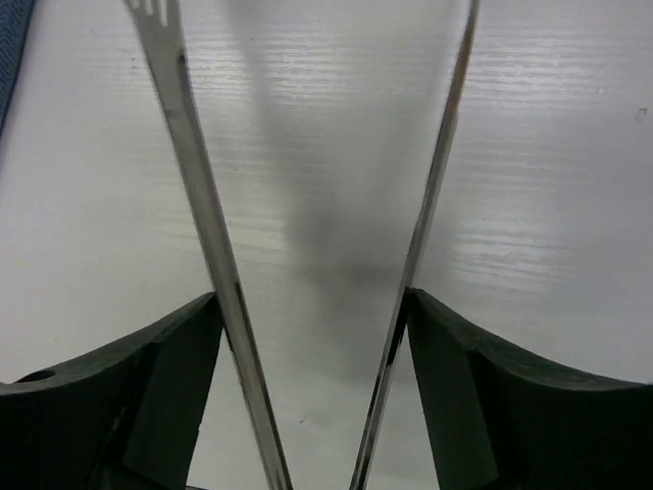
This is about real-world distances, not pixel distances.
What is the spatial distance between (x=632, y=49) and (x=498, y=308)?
112mm

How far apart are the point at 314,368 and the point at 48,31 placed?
202mm

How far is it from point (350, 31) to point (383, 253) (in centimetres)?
9.4

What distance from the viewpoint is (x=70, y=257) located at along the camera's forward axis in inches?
8.47

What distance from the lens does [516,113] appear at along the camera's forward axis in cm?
15.9

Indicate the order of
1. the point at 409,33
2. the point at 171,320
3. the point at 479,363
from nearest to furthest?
1. the point at 479,363
2. the point at 171,320
3. the point at 409,33

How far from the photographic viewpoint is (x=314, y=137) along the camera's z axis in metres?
0.175

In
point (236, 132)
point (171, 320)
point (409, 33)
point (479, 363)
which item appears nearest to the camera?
point (479, 363)

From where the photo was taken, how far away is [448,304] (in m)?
0.187

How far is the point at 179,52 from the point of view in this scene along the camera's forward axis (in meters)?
0.173

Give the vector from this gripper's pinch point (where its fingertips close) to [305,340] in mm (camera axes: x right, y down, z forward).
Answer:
(-7, 28, 57)

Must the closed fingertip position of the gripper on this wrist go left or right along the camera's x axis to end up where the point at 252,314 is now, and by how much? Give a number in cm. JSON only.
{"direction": "left", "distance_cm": 3.4}

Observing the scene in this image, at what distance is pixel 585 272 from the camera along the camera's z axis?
173mm

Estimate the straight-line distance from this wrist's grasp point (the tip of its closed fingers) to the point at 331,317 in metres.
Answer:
0.053

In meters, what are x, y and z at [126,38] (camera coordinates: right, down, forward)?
(-0.089, -0.092, 0.175)

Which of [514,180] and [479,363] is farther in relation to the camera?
[514,180]

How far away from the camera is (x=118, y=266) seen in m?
0.212

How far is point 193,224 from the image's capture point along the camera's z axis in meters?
0.197

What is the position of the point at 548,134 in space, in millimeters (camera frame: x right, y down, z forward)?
(88, -45, 159)

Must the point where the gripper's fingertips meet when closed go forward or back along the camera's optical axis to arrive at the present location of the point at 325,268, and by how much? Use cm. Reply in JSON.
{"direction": "forward", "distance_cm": 4.3}

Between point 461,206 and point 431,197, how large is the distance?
0.045 ft

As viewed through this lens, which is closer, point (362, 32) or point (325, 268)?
point (362, 32)

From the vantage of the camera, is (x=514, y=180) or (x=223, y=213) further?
(x=223, y=213)

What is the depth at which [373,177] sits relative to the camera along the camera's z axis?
176mm

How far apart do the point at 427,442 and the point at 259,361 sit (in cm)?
9.9

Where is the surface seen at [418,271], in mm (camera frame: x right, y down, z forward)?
(41, 11, 185)

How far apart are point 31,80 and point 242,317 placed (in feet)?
0.496
